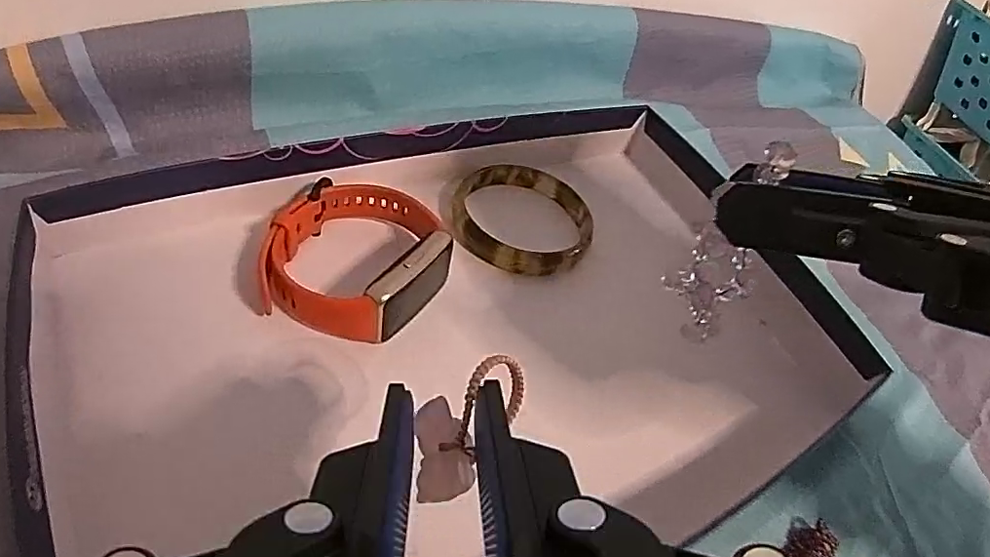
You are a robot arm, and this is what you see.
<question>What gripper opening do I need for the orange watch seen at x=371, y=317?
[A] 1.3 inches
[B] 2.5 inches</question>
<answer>B</answer>
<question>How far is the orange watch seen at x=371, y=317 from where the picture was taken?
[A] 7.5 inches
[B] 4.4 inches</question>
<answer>A</answer>
